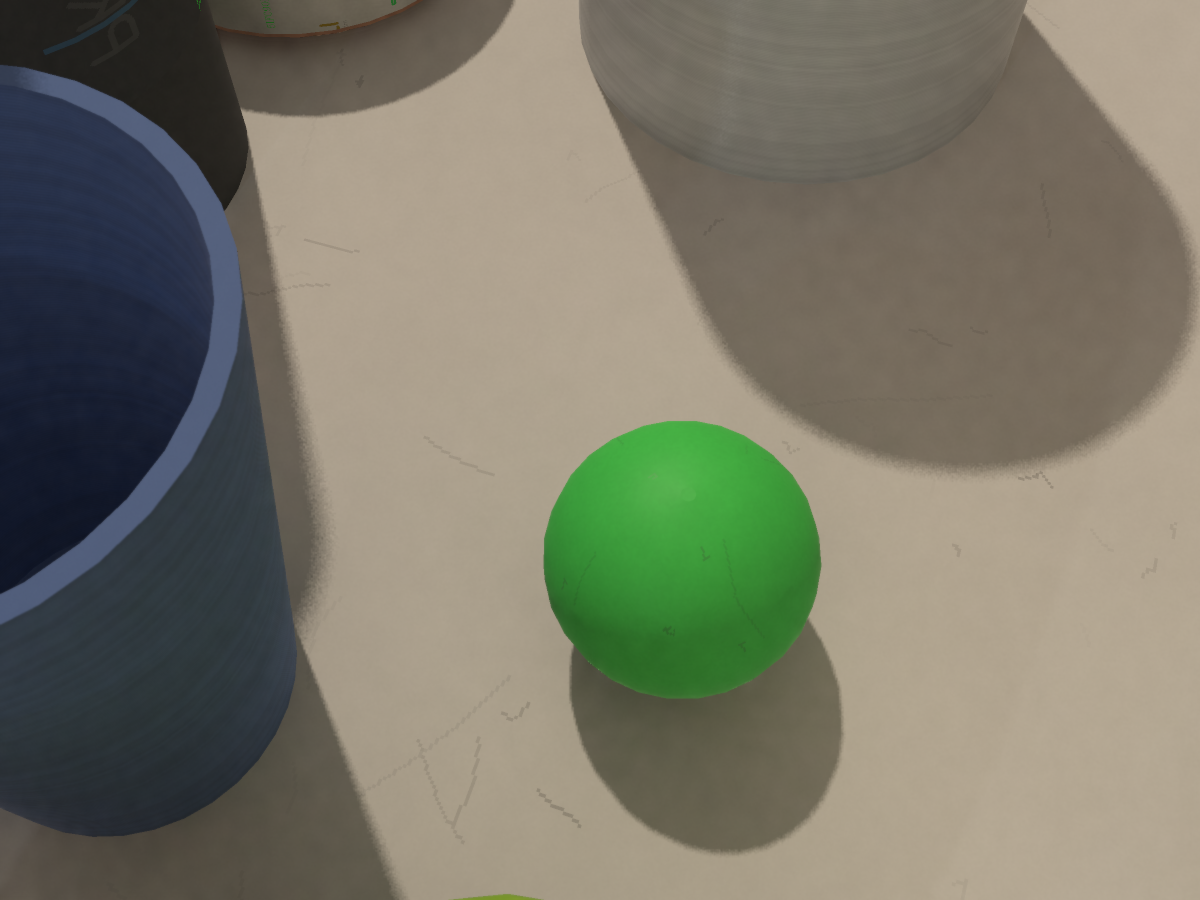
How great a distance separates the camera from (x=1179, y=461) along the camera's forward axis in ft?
0.867

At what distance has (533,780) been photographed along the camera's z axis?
0.775 ft

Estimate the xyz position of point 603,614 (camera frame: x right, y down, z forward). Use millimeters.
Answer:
(1, 24, 215)

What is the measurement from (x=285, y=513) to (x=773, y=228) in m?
0.108

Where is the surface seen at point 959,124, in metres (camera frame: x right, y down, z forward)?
(0.072, -0.065, 0.297)

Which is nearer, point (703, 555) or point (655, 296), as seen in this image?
point (703, 555)

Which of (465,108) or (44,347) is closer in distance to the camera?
(44,347)

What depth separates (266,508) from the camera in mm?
192

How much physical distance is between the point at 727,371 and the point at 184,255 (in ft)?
0.388

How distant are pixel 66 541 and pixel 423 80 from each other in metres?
0.121

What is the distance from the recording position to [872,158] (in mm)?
291

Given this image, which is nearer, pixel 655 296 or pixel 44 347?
pixel 44 347

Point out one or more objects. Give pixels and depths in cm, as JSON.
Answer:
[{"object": "ball", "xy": [682, 559], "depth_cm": 21.0}]

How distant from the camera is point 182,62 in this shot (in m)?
0.260

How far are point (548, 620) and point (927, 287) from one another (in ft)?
0.321

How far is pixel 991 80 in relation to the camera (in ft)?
0.972

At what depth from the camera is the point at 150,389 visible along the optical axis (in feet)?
0.721

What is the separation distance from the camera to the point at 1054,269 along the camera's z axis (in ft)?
0.934
